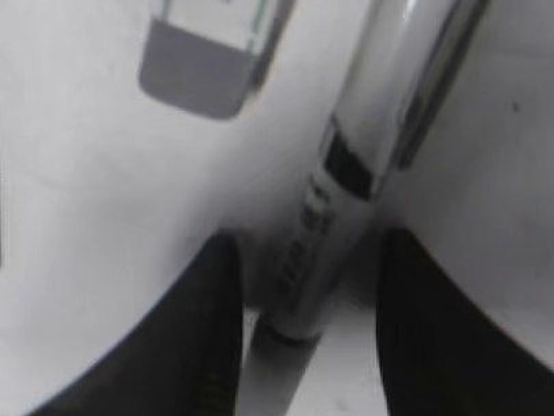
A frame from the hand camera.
Question: Estimate the distance between the camera and the silver pen at (x=413, y=60). Give it in meters.
Answer: 0.087 meters

Question: What is the depth value of the spot at (x=390, y=160)? Give it in meters.
Answer: 0.098 meters

Question: For this image, determine the depth of the spot at (x=400, y=411). Give it in meters.
Answer: 0.105 meters

Question: the depth at the spot at (x=286, y=407)? Give it in meters.
Answer: 0.139 meters

Question: What's the spatial distance between the silver pen at (x=413, y=60) and the spot at (x=501, y=160)? Give it in meters.
Answer: 0.028 meters

Question: depth from camera for the spot at (x=421, y=118)
Give it in meters.
Answer: 0.102 meters

